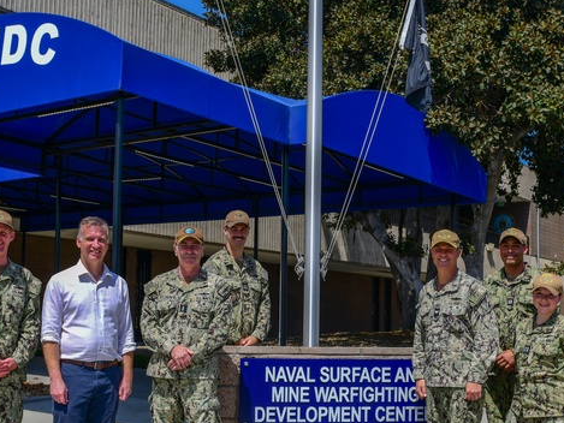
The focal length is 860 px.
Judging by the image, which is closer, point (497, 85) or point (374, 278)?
point (497, 85)

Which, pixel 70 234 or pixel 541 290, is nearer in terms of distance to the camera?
pixel 541 290

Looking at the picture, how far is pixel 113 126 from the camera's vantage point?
1075cm

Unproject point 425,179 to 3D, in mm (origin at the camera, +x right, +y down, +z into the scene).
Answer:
(1911, -418, 11608)

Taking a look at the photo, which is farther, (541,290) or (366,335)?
(366,335)

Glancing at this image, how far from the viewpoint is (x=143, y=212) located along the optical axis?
1785cm

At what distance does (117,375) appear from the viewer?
18.2 ft

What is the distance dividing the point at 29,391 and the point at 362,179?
607 centimetres

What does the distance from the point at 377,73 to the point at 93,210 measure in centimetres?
636

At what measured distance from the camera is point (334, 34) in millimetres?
17343

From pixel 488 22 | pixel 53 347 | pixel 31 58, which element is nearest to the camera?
pixel 53 347

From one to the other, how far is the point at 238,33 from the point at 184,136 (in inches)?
455

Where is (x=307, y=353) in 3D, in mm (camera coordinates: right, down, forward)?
(186, 1052, 6310)

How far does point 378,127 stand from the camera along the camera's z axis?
10.7 m

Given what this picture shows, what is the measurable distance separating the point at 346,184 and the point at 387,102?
3.35 m

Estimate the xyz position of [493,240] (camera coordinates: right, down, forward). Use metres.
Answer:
(9.70, 1.37, 39.66)

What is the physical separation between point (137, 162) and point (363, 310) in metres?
28.4

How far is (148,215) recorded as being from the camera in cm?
1769

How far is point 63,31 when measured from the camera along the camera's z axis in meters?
7.93

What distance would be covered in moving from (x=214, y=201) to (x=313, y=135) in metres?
7.20

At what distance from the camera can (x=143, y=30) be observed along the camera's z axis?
2492 centimetres

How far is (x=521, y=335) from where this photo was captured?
5.86m

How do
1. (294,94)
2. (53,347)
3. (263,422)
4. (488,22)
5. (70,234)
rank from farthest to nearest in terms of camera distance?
(70,234) > (294,94) > (488,22) > (263,422) > (53,347)
